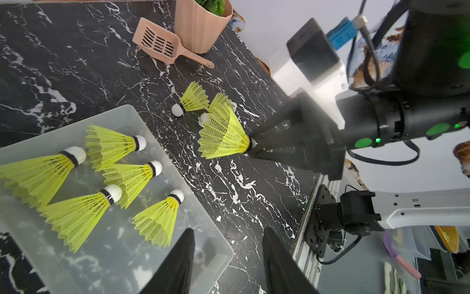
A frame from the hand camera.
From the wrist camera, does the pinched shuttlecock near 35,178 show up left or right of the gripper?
left
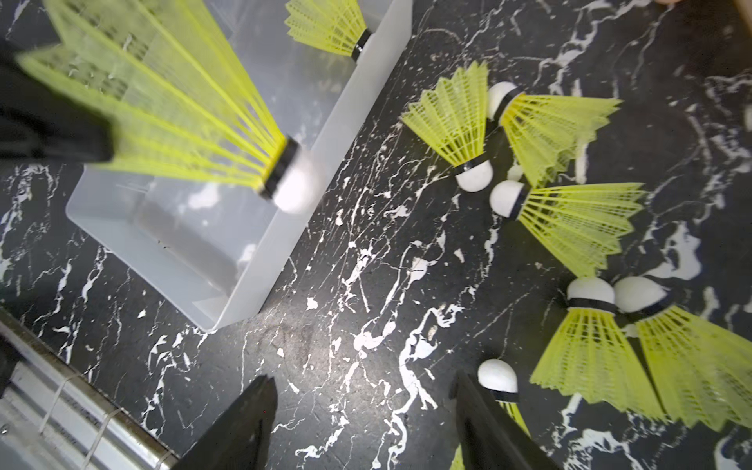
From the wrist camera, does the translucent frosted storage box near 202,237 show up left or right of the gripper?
left
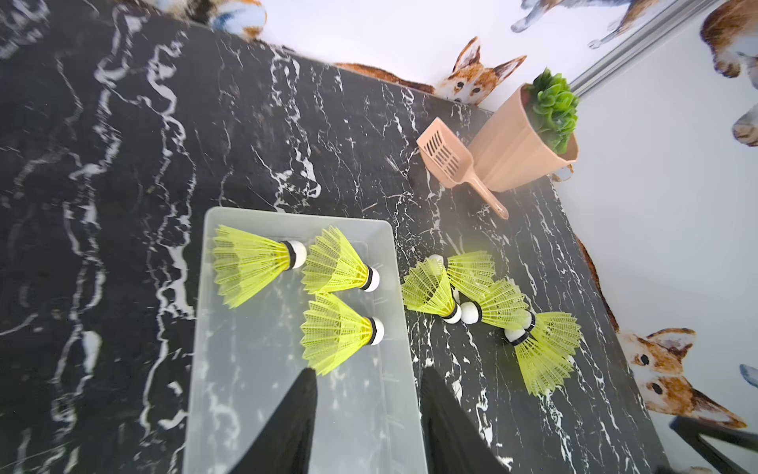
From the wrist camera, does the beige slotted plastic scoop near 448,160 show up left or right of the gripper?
right
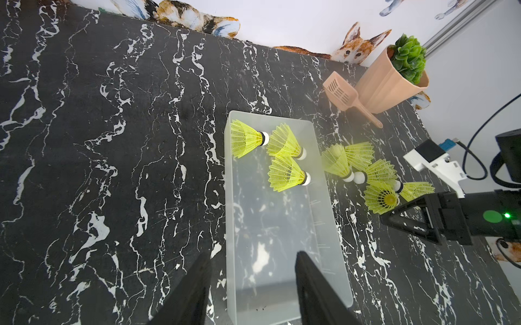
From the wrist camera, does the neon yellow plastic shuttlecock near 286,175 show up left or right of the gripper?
right
